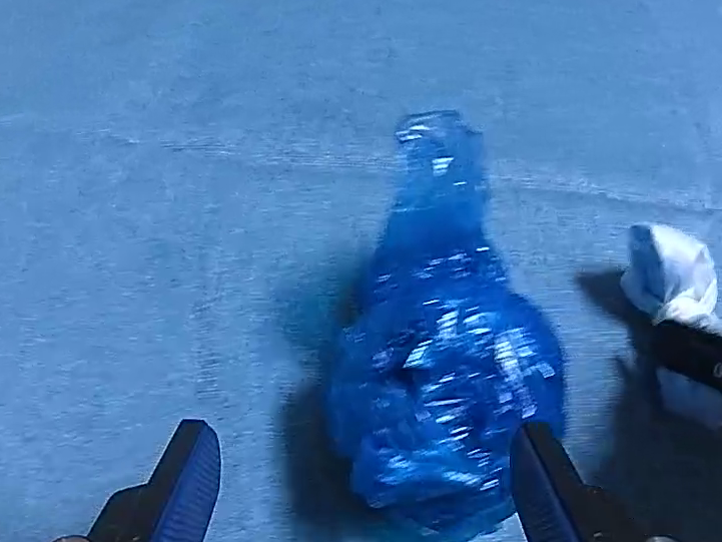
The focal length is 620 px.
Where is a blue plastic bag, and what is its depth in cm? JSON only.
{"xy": [442, 364], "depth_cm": 14.4}
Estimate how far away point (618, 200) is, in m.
0.265
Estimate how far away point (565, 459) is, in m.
0.099
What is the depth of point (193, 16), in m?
0.308
